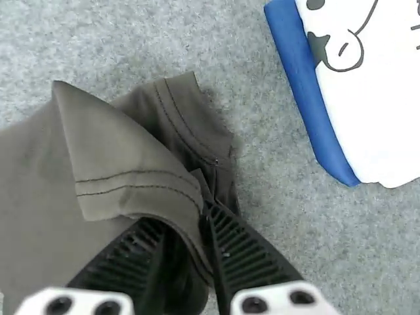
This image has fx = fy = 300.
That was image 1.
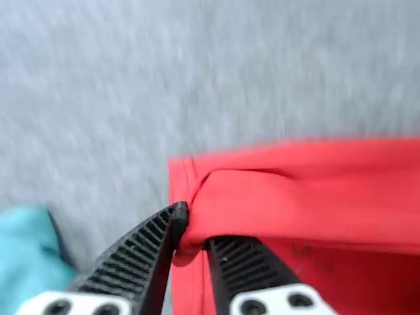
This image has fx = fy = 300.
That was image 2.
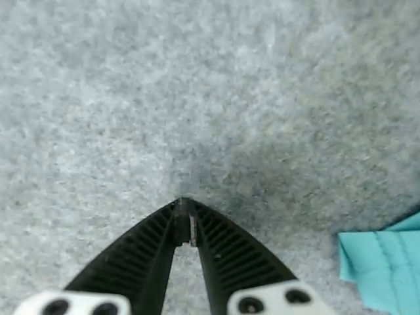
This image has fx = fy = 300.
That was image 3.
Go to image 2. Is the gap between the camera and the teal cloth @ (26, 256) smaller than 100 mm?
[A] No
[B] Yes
A
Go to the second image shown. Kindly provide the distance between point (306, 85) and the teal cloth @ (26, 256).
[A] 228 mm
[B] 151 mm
A
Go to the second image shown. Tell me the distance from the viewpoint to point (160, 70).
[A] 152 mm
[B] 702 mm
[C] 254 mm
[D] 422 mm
C
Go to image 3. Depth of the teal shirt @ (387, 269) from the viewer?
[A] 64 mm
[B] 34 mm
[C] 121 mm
C
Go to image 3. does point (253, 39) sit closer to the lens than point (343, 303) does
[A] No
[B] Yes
B
